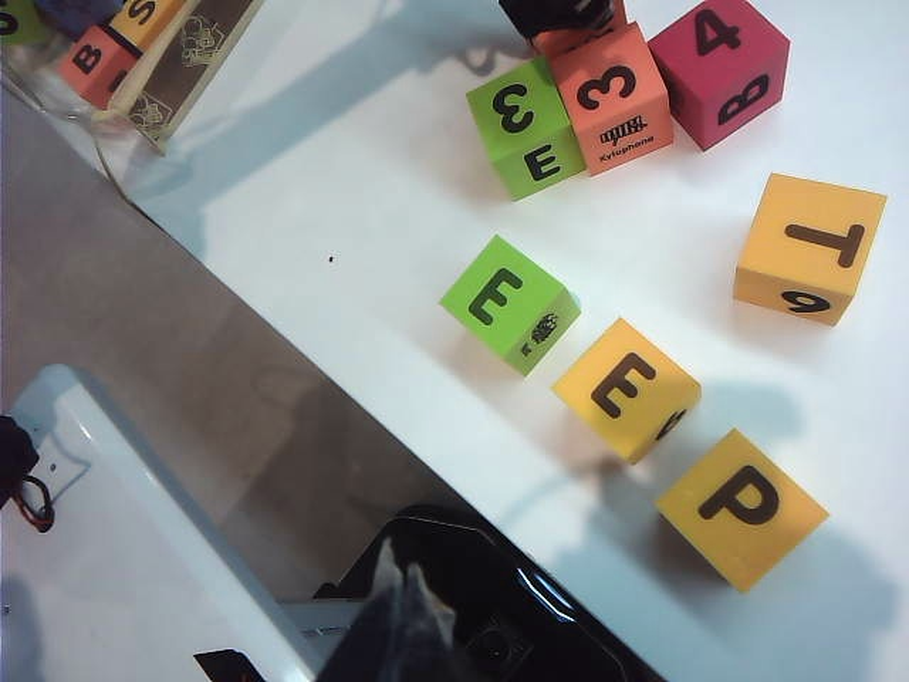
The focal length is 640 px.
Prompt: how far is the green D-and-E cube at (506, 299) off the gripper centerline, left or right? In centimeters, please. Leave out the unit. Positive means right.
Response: +3

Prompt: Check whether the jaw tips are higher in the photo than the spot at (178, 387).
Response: no

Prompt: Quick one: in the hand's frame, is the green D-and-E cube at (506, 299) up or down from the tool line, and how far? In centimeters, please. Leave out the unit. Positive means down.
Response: +8

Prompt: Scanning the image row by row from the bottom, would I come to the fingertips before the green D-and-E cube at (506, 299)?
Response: yes

